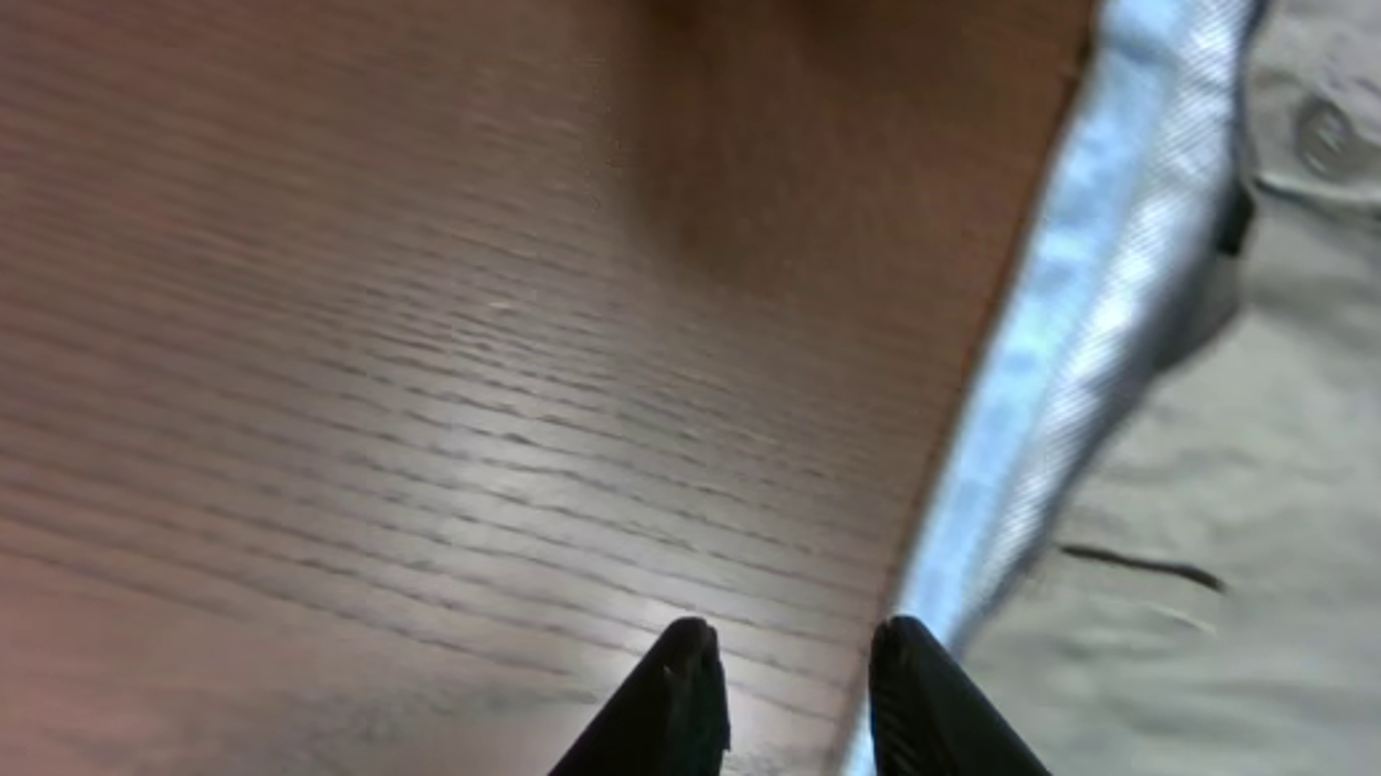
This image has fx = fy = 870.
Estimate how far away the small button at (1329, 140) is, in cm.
19.2
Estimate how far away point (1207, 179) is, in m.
0.190
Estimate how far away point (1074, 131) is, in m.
0.183
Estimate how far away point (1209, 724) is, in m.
0.228
